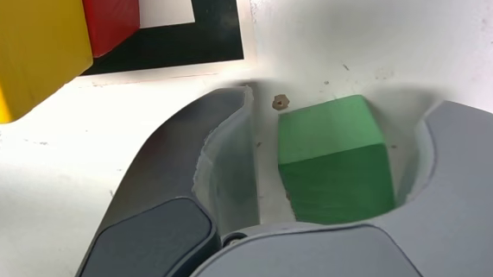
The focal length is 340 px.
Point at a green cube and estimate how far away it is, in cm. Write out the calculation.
Location: (333, 157)
Edges: (282, 177), (386, 149)
Size in the image = sqrt((386 - 282)**2 + (177 - 149)**2) = 108 px
Physical size ~ 3.9 cm
Distance from the camera = focal length * physical size / size in the image = 340 * 3.9 / 108 = 12.3 cm
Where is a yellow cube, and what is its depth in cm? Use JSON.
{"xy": [32, 47], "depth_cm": 8.0}
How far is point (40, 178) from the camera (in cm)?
18.9
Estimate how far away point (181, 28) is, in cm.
14.2
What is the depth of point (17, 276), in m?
0.237
